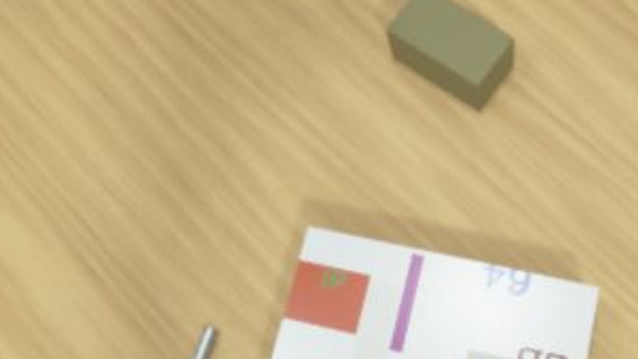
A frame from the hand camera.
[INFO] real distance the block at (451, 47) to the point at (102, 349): 0.220 m
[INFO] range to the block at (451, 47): 0.451 m
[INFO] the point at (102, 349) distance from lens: 0.468 m
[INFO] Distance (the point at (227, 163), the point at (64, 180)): 0.085 m
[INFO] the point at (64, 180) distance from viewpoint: 0.501 m
